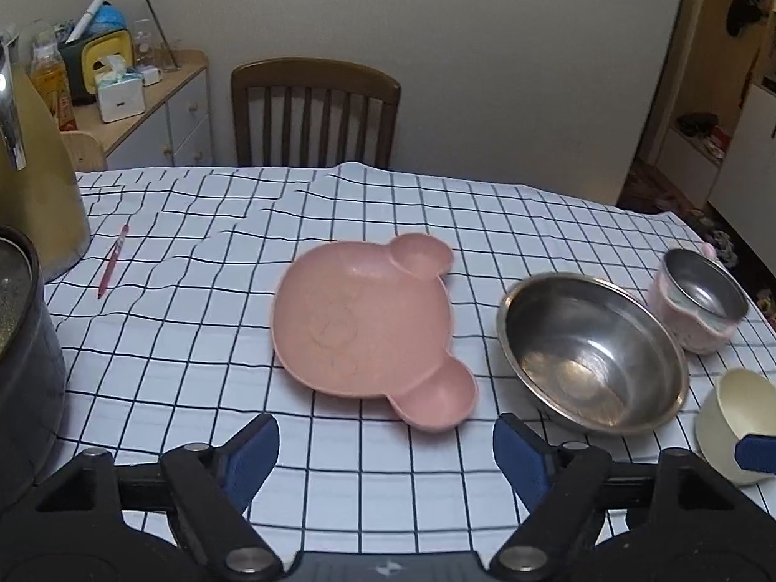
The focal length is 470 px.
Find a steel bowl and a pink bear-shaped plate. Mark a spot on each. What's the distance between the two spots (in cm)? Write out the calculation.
Steel bowl: pixel (601, 366), depth ≈ 41.8 cm
Pink bear-shaped plate: pixel (362, 324), depth ≈ 42.7 cm
Offset across the image ≈ 23.5 cm
Depth offset = 42.7 − 41.8 = 0.9 cm
Straight-line distance = √(offset across the image² + depth offset²) = √(23.5² + 0.9²) = 23.5 cm
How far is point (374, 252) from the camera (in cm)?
47.2
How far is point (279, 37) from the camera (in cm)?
101.3
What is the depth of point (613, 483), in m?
0.09
